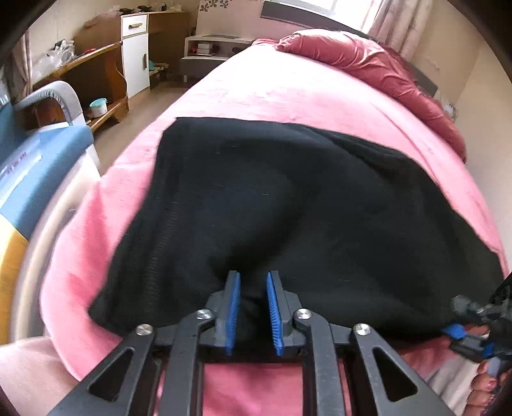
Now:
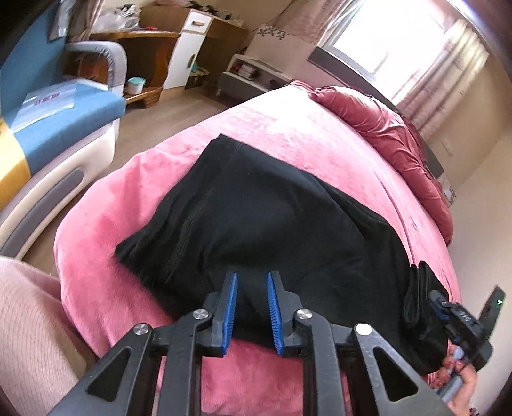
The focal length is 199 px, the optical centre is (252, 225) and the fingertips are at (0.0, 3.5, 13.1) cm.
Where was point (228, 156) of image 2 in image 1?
[192, 139]
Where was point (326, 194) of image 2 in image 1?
[326, 141]
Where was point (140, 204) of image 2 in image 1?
[107, 239]
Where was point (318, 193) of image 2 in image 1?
[316, 143]
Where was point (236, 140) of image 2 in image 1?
[199, 117]
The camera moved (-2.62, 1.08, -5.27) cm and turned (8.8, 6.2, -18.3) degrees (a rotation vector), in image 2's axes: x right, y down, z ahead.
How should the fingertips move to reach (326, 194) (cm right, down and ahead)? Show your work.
Same point in image 1: (326, 141)
Lens distortion: too large to triangulate
Estimated depth ≈ 24.8 cm
Right of the camera ≈ 9.8 cm
Down from the camera ≈ -4.1 cm
From the fingertips = (right, down, depth) − fingertips = (9.8, -4.1, 24.8) − (0.0, 3.5, 13.1) = (9.8, -7.6, 11.7) cm
Between the fingers? no
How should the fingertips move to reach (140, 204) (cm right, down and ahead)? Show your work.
Same point in image 1: (107, 239)
Lens distortion: too large to triangulate
Estimated depth ≈ 17.1 cm
Right of the camera ≈ -10.9 cm
Down from the camera ≈ -2.0 cm
From the fingertips = (right, down, depth) − fingertips = (-10.9, -2.0, 17.1) − (0.0, 3.5, 13.1) = (-10.9, -5.5, 4.0) cm
Between the fingers? no
